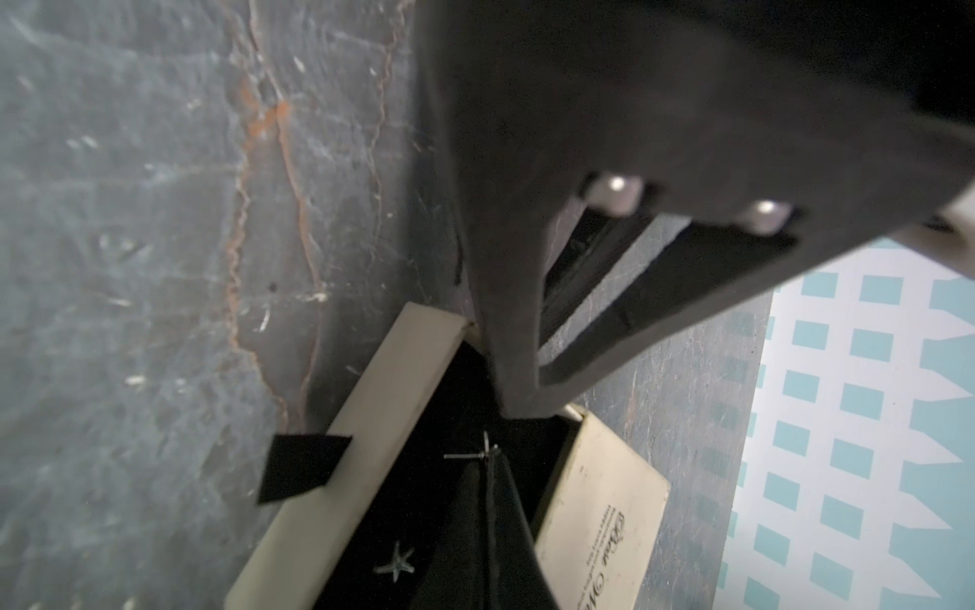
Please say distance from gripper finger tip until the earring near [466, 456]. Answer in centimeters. 1.2 cm
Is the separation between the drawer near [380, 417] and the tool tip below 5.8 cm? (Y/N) Y
